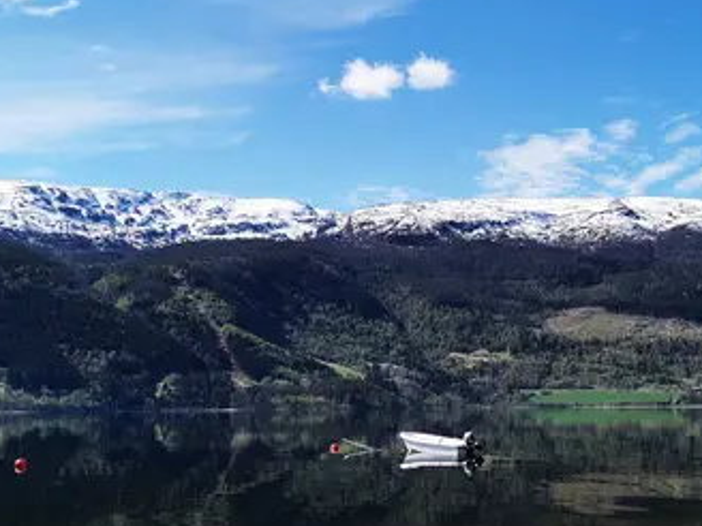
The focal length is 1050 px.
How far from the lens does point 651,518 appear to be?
66.6 m

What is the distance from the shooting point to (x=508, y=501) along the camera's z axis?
7580cm

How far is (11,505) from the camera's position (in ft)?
247

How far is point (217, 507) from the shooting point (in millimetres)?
74006

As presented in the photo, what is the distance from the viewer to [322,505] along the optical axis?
74335mm

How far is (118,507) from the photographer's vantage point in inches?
2935

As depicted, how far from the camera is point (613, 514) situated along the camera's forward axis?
226 ft

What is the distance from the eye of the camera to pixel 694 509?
7102cm
